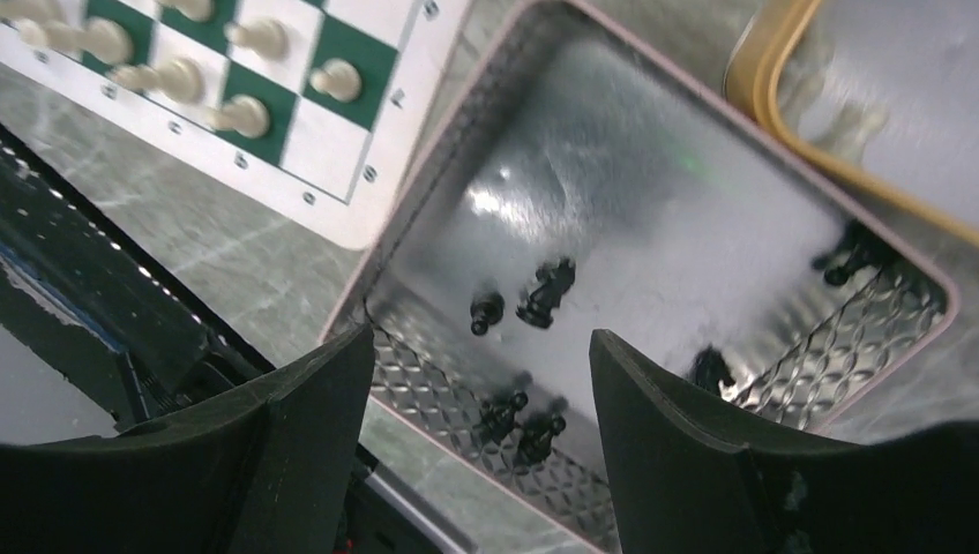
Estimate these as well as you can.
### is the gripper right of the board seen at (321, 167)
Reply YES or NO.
YES

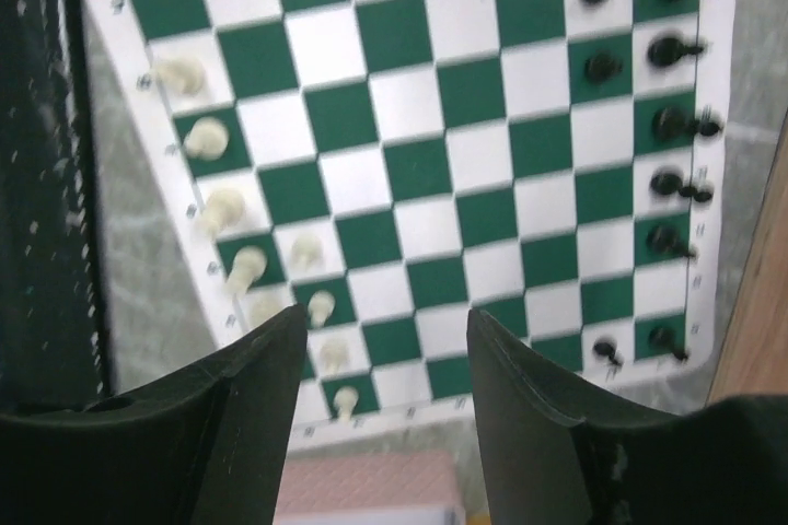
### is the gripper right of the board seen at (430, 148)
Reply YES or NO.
NO

